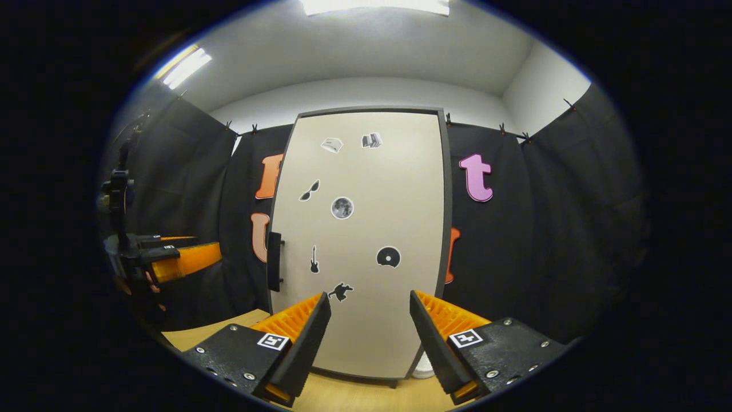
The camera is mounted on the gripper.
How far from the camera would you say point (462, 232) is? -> roughly 32.1 inches
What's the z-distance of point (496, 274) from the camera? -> roughly 28.6 inches
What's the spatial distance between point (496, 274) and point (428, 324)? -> roughly 37.2 inches
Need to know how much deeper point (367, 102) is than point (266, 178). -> roughly 18.6 inches
